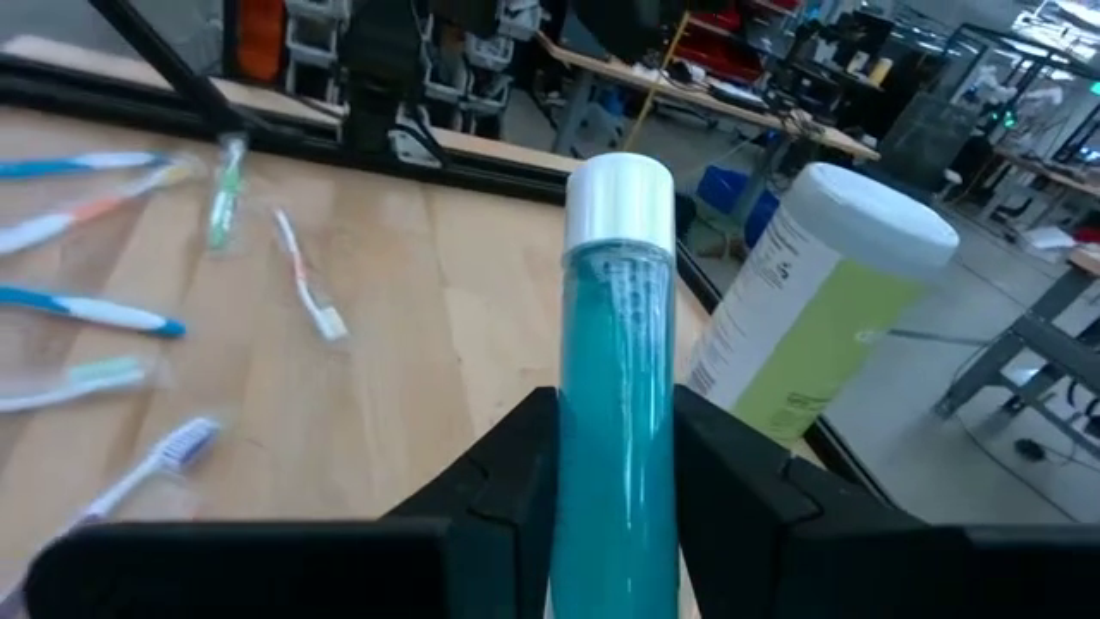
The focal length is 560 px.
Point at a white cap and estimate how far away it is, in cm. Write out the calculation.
Pixel: (621, 195)
Endpoints: (567, 201), (672, 205)
Span in the image = √((672 - 567)² + (205 - 201)²) = 105 px
Real span ≈ 2.1 cm
Depth = focal length × real span / span in the image = 560 × 2.1 / 105 = 11.2 cm
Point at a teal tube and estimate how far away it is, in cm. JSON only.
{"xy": [616, 566], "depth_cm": 8.2}
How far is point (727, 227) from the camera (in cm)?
311.9
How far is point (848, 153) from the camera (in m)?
3.192
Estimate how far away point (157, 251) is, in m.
0.409
